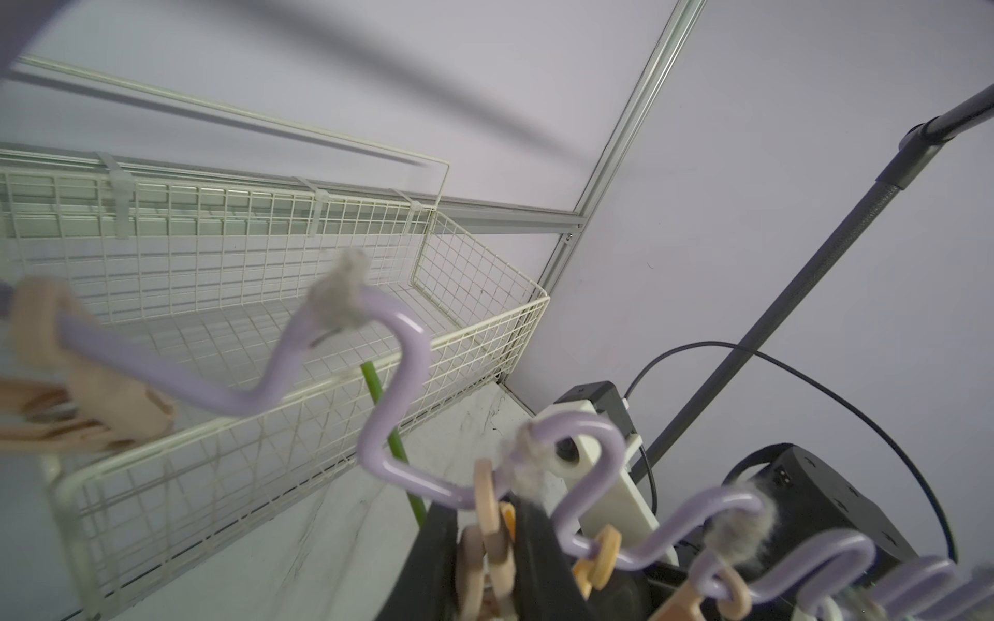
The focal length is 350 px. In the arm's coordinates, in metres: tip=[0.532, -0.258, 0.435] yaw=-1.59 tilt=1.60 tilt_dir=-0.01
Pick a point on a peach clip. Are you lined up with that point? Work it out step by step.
Peach clip: at (491, 542)
Where the gripper would land if it went straight down: (489, 503)
Gap right in the picture ≈ -0.004 m
Gap up in the picture ≈ -0.016 m
Picture right, in the arm's axes = (cos(yaw), sin(yaw)) = (cos(-1.59), sin(-1.59)) = (-0.019, -1.000)
Picture up, in the arm's axes = (-sin(yaw), cos(yaw)) = (1.000, -0.019)
Move = gap right × picture right + gap up × picture up = -0.004 × (-0.019, -1.000) + (-0.016) × (1.000, -0.019) = (-0.016, 0.004) m
New position = tip + move = (0.532, -0.258) + (-0.016, 0.004) = (0.516, -0.254) m
Distance to move = √((-0.016)² + 0.004²) = 0.016 m
Lined up (within 0.02 m)? 0.016 < 0.02, so yes
